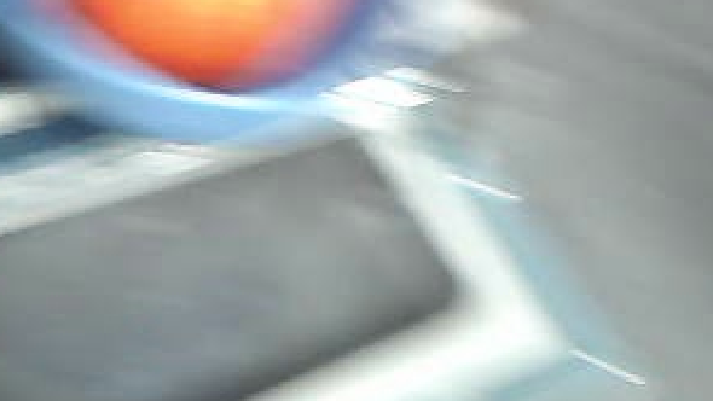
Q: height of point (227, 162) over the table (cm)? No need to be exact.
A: It's 0 cm up.
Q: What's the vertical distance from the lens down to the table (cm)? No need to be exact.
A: The camera is at 35 cm.
